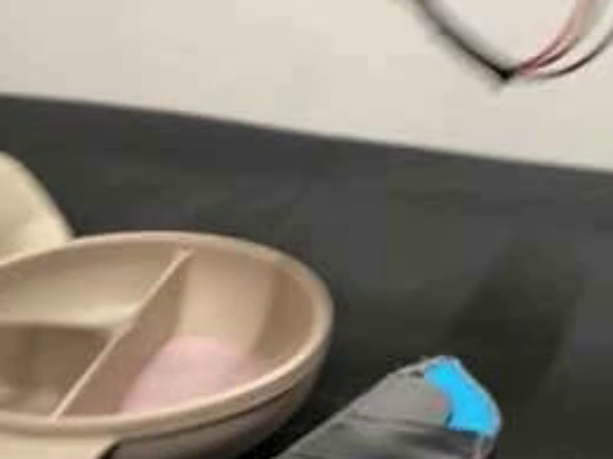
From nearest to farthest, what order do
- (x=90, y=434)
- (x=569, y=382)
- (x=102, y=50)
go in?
(x=90, y=434)
(x=569, y=382)
(x=102, y=50)

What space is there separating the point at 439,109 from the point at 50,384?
42.2 cm

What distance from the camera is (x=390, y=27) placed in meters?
0.789

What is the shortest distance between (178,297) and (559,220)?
257 mm

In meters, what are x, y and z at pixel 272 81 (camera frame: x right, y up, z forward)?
(-0.028, 0.121, 0.848)

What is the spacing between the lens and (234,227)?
64.4 centimetres

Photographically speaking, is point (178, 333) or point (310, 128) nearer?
point (178, 333)

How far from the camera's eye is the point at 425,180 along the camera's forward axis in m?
0.698

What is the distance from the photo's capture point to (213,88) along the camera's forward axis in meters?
0.876

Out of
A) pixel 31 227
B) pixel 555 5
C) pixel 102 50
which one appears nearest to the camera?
pixel 31 227

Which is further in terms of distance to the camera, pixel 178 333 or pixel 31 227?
pixel 31 227

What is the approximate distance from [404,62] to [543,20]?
4.32 inches

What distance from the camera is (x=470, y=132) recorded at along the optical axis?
77.8 centimetres

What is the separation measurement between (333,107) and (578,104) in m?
0.195

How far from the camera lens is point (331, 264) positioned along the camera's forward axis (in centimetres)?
58.9

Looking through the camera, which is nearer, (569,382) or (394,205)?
(569,382)

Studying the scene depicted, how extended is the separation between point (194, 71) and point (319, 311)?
0.482 m

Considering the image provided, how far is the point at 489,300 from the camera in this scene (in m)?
0.541

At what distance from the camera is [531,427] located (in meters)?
0.437

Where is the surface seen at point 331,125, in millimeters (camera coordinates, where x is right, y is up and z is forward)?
(20, 84, 835)

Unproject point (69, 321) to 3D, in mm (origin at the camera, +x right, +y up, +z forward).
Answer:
(-106, -41, 458)

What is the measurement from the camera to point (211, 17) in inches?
33.78

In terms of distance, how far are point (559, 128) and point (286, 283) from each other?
0.346 m
